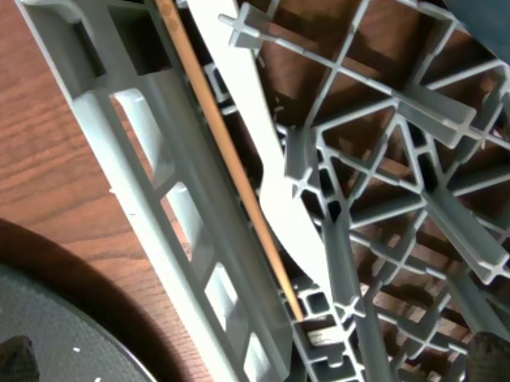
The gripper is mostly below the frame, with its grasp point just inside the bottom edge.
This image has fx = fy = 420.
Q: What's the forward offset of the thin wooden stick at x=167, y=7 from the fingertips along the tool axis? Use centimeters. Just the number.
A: 14.4
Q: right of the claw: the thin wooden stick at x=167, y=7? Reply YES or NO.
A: NO
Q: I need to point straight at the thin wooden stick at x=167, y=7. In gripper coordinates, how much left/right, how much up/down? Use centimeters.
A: left: 4.0; up: 7.8
